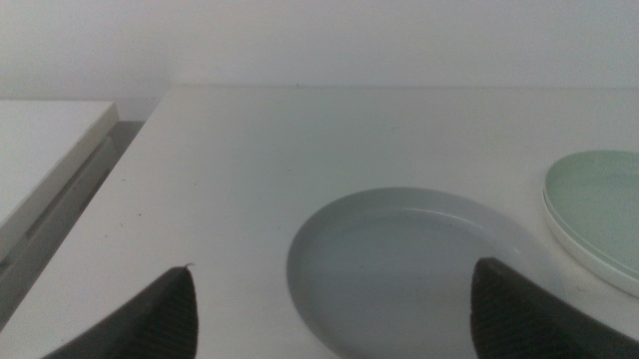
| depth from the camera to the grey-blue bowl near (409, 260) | 13 in |
